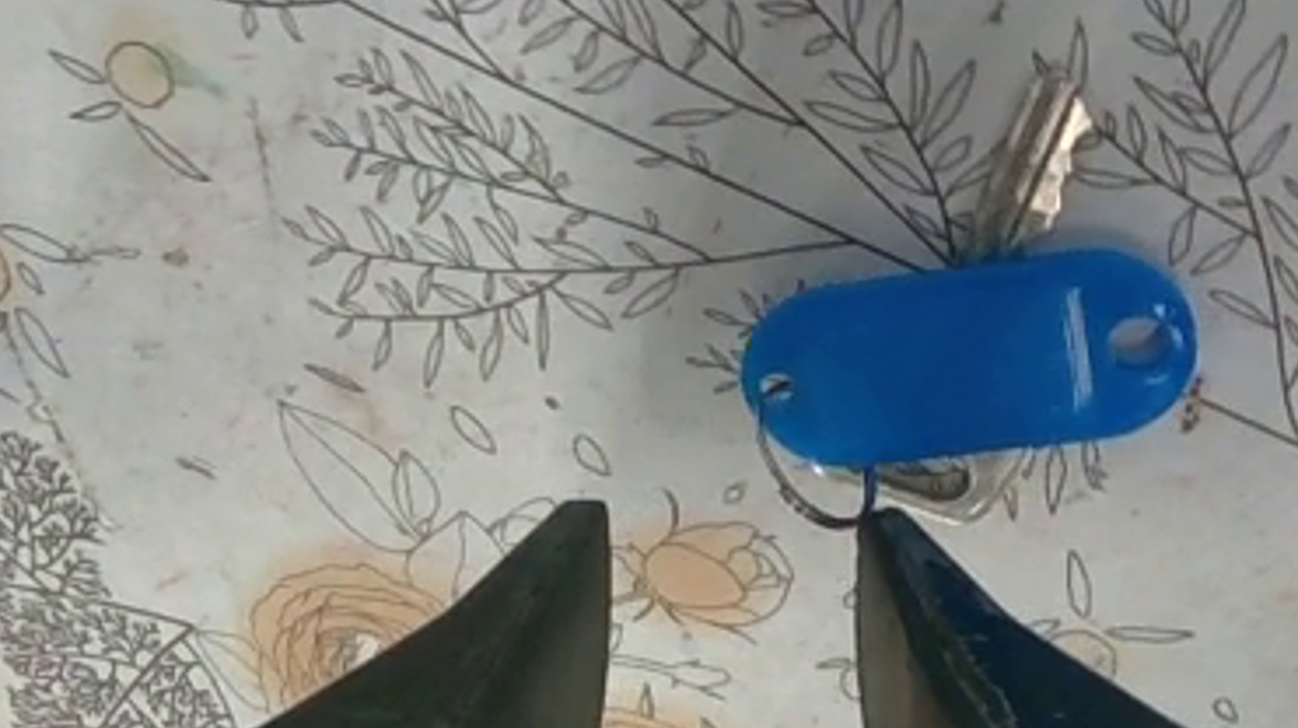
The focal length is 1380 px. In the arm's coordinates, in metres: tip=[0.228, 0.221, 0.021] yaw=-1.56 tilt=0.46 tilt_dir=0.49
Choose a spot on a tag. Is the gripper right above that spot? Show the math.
Tag: pixel (1061, 348)
Going straight down, the gripper lands at: (763, 460)
Error right in the image ~ 0.033 m
Error up in the image ~ 0.021 m
Image right, in the arm's axes = (cos(yaw), sin(yaw)) = (cos(-1.56), sin(-1.56)) = (0.011, -1.000)
Image up, in the arm's axes = (-sin(yaw), cos(yaw)) = (1.000, 0.011)
Move = error right * image right + error up * image up = 0.033 * (0.011, -1.000) + 0.021 * (1.000, 0.011) = (0.021, -0.033) m
Target = tip + move = (0.228, 0.221) + (0.021, -0.033) = (0.249, 0.188) m
Length of the move = sqrt(0.021**2 + (-0.033)**2) = 0.039 m
Lined up (within 0.02 m)? 0.039 >= 0.02, so no
